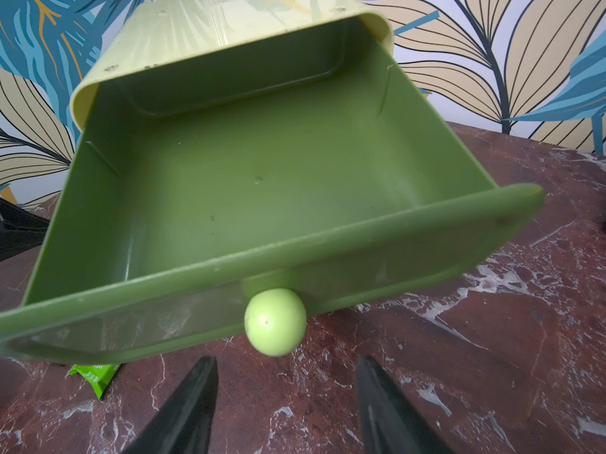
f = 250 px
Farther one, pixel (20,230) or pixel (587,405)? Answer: pixel (20,230)
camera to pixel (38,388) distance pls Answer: approx. 9.8in
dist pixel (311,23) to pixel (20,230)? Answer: approx. 13.4in
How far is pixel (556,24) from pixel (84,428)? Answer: approx. 26.7in
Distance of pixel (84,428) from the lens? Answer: approx. 8.8in
